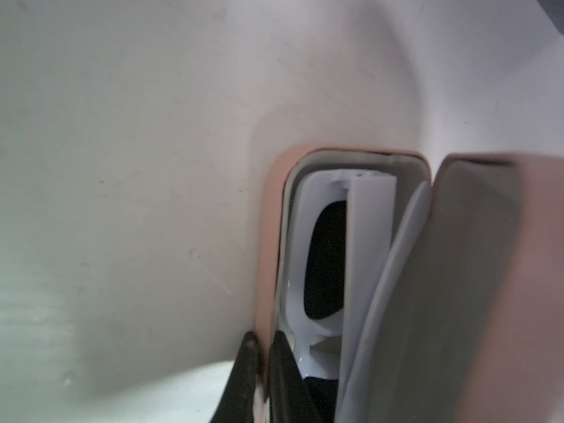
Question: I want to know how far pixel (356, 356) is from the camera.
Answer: roughly 0.091 m

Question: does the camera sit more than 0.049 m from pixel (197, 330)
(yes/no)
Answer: yes

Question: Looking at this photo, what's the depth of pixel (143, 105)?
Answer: roughly 0.060 m

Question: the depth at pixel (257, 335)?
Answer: roughly 0.091 m

